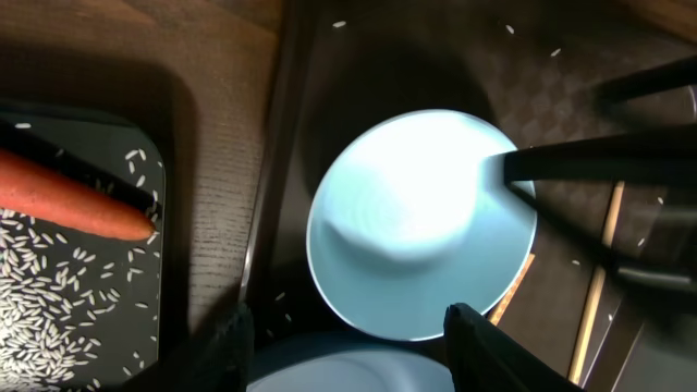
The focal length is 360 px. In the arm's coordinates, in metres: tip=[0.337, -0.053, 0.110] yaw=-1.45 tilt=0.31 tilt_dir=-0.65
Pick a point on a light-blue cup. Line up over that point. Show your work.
Light-blue cup: pixel (422, 229)
Where the gripper would land: (314, 231)
Offset right in the image ≈ 0.073 m
Offset up in the image ≈ -0.017 m
Image right, in the arm's axes = (cos(yaw), sin(yaw)) = (cos(-1.45), sin(-1.45)) = (0.121, -0.993)
Image up, in the arm's axes = (-sin(yaw), cos(yaw)) = (0.993, 0.121)
Move = offset right × image right + offset up × image up = 0.073 × (0.121, -0.993) + (-0.017) × (0.993, 0.121) = (-0.008, -0.075) m
Target = tip + move = (0.337, -0.053) + (-0.008, -0.075) = (0.329, -0.128) m
Distance to move = √((-0.008)² + (-0.075)²) = 0.075 m
Lined up before moving (within 0.02 m)? 0.075 ≥ 0.02, so no
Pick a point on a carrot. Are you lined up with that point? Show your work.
Carrot: pixel (39, 194)
Where the gripper would land: (314, 231)
Offset right in the image ≈ -0.124 m
Offset up in the image ≈ 0.017 m
Image right, in the arm's axes = (cos(yaw), sin(yaw)) = (cos(-1.45), sin(-1.45)) = (0.121, -0.993)
Image up, in the arm's axes = (-sin(yaw), cos(yaw)) = (0.993, 0.121)
Move = offset right × image right + offset up × image up = -0.124 × (0.121, -0.993) + 0.017 × (0.993, 0.121) = (0.002, 0.125) m
Target = tip + move = (0.337, -0.053) + (0.002, 0.125) = (0.339, 0.072) m
Distance to move = √(0.002² + 0.125²) = 0.125 m
Lined up (within 0.02 m)? 0.125 ≥ 0.02, so no
